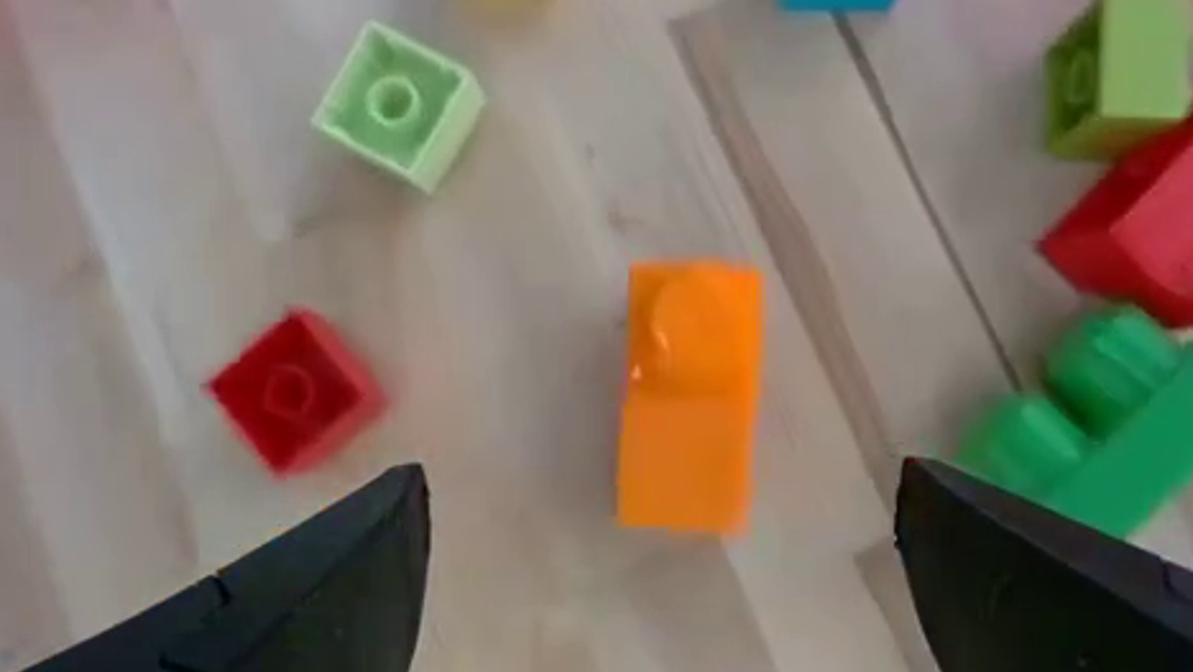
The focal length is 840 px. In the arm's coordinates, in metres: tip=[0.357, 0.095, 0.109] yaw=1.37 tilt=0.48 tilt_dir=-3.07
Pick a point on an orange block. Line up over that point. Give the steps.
Orange block: at (688, 394)
Where the gripper would land: (703, 483)
Error right in the image ~ -0.002 m
Error up in the image ~ 0.020 m
Image right, in the arm's axes = (cos(yaw), sin(yaw)) = (cos(1.37), sin(1.37)) = (0.199, 0.980)
Image up, in the arm's axes = (-sin(yaw), cos(yaw)) = (-0.980, 0.199)
Move = error right * image right + error up * image up = -0.002 * (0.199, 0.980) + 0.020 * (-0.980, 0.199) = (-0.020, 0.002) m
Goal = tip + move = (0.357, 0.095) + (-0.020, 0.002) = (0.337, 0.097) m
Length of the move = sqrt((-0.020)**2 + 0.002**2) = 0.02010 m
Lined up already (within 0.02 m)? 0.02010 >= 0.02, so no
